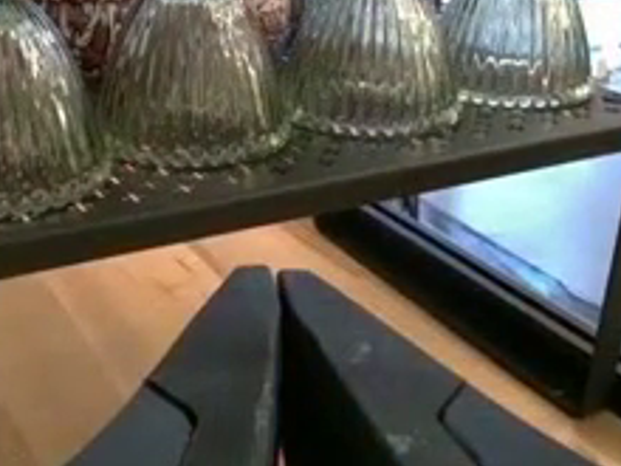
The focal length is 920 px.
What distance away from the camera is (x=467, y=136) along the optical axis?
1.033ft

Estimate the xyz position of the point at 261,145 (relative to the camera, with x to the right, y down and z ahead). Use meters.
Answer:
(-0.016, -0.028, 0.289)

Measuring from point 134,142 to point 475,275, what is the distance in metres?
0.244

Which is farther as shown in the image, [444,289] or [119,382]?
[444,289]

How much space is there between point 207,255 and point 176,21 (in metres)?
0.257

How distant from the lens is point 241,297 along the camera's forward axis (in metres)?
0.097

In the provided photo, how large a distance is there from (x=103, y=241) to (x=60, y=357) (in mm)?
200

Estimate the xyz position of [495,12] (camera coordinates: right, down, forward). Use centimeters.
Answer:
(6.8, -8.3, 34.6)

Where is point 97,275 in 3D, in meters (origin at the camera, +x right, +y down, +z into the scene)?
(-0.117, 0.023, 0.493)

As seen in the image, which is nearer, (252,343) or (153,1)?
(252,343)

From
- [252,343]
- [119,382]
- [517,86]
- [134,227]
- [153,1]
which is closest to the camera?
[252,343]

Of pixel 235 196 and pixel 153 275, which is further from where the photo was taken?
pixel 153 275

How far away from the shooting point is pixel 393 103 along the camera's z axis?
0.312m

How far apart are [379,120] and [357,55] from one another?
0.076 ft

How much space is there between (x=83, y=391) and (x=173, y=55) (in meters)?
0.183

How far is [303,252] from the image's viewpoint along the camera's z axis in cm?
52.7

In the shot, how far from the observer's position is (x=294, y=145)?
29.9 cm

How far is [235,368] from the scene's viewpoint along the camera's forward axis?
78 millimetres

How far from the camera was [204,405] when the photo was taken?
7.1cm

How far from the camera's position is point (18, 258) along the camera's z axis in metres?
0.227

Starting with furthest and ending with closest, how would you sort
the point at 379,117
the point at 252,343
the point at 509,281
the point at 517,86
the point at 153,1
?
the point at 509,281
the point at 517,86
the point at 379,117
the point at 153,1
the point at 252,343

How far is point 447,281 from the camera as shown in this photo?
1.600 feet

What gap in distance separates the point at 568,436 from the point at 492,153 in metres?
0.151
